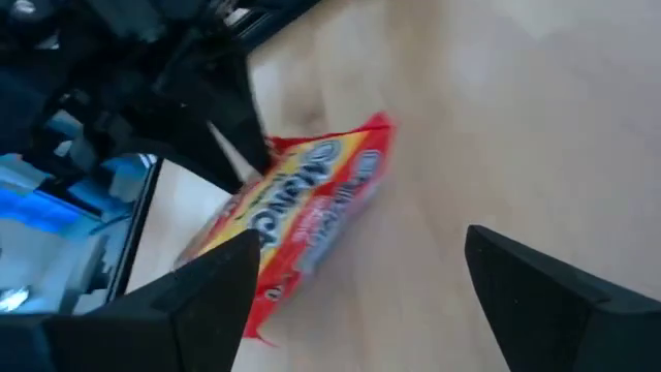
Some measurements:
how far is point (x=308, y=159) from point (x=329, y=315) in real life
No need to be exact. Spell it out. Eight centimetres
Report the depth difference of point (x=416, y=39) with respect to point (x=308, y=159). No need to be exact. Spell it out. Seven centimetres
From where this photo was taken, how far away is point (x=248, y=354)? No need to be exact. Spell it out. Nineteen centimetres
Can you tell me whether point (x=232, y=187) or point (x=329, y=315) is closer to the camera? Point (x=329, y=315)
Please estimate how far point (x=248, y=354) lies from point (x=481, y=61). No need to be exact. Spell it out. Twenty-three centimetres
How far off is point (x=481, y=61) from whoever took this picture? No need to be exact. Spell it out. Twenty-one centimetres
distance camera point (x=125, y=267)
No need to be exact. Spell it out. Thirty-two centimetres
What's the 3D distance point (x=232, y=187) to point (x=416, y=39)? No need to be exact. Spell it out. Seventeen centimetres
